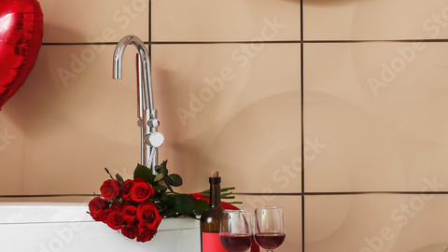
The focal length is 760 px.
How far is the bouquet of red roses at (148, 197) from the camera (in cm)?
193.7
